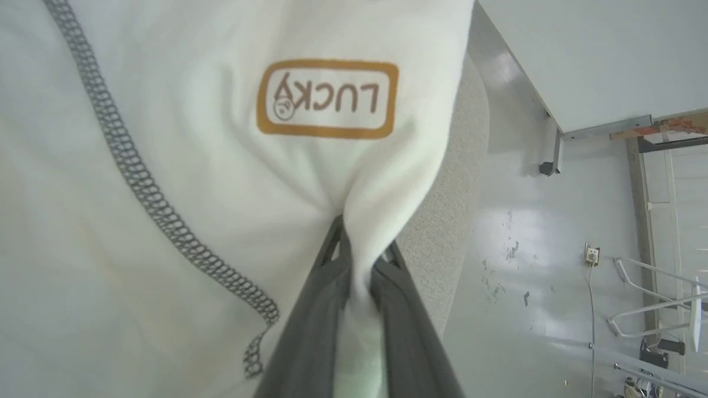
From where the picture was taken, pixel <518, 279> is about 109 cm away.
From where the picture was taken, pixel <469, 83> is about 31 cm away.
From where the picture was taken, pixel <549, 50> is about 94 cm away.
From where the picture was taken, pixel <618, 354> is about 164 cm away.
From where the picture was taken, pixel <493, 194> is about 103 cm away.
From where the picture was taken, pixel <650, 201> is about 235 cm away.
